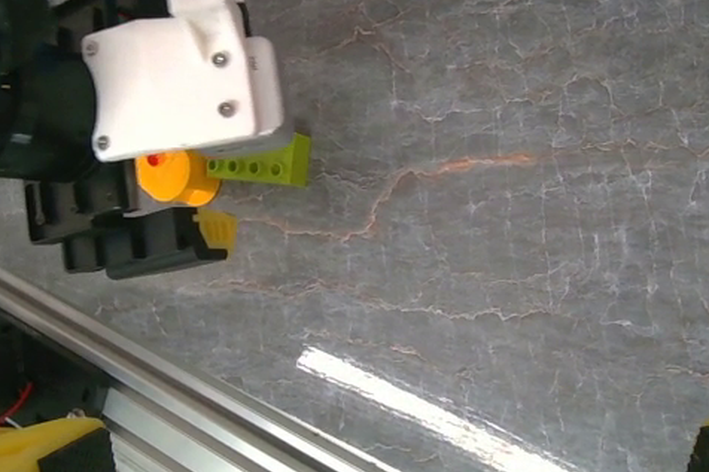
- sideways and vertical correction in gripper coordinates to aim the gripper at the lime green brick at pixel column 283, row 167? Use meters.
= left 0.069 / down 0.049
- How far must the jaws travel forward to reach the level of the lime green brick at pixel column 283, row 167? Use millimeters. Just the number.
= 261
